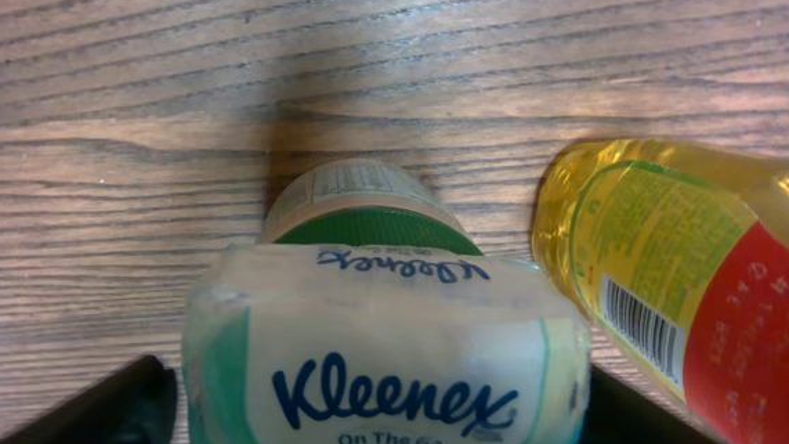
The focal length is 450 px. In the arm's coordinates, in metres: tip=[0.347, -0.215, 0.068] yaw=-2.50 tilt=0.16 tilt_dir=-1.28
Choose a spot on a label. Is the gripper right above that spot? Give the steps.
Label: at (683, 266)
Going straight down, the gripper lands at: (337, 254)
Gap right in the image ≈ 0.075 m
Gap up in the image ≈ 0.022 m (measured parallel to the ground, though from here the point appears below the landing spot)
Image right, in the arm's axes = (cos(yaw), sin(yaw)) = (cos(-2.50), sin(-2.50)) = (-0.801, -0.598)
Image up, in the arm's axes = (-sin(yaw), cos(yaw)) = (0.598, -0.801)
Move = gap right * image right + gap up * image up = 0.075 * (-0.801, -0.598) + 0.022 * (0.598, -0.801) = (-0.047, -0.062) m
Target = tip + move = (0.347, -0.215) + (-0.047, -0.062) = (0.300, -0.277) m
Distance to move = sqrt((-0.047)^2 + (-0.062)^2) = 0.078 m
Lined up (within 0.02 m)? 0.078 >= 0.02, so no
